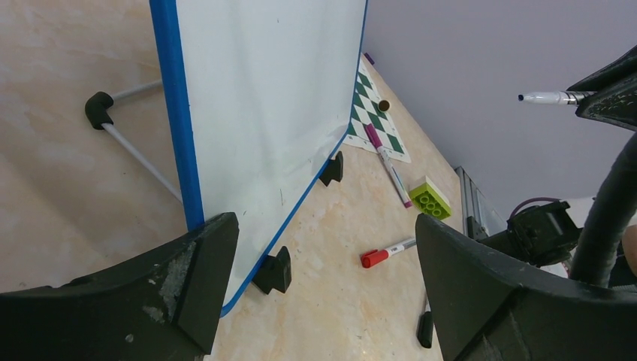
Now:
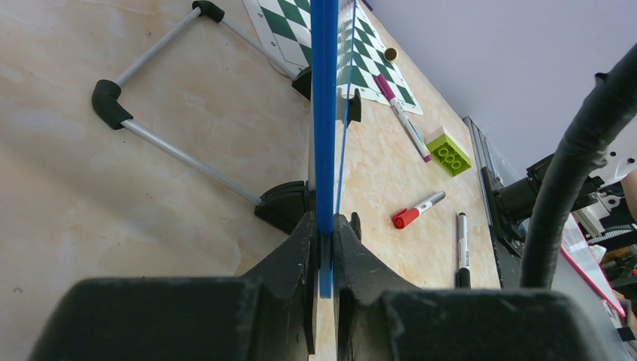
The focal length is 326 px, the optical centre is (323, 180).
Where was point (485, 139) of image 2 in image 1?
[476, 189]
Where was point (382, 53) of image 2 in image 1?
[377, 103]
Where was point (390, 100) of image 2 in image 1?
[378, 148]
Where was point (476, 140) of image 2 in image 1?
[466, 189]
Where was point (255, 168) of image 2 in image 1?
hidden
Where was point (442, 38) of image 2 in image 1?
[437, 93]
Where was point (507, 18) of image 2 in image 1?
[497, 80]
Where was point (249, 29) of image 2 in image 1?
hidden
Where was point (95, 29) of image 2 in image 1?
[115, 81]
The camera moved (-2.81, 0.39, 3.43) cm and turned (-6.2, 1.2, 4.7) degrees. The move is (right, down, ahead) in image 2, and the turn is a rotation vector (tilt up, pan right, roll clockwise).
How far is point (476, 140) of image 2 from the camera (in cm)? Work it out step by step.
Same point in image 1: (466, 189)
Lens distortion: small
Without the rotation = (466, 189) rotated by (6.2, -1.2, -4.7) degrees = (457, 142)
Disparity in x = 457 - 476 = -19 px
Pixels from centre = 457 - 323 = 134 px
Depth = (focal length * move right - pixels from centre * move ahead) / disparity = (326 * (-2.81) - 134 * 3.43) / (-19) = (-916.06 - 459.62) / (-19) = -1375.68 / (-19) = 72.4 cm
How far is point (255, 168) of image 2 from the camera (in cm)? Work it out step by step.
Same point in image 1: hidden, so can't triangulate
Depth ~ 21.5 cm
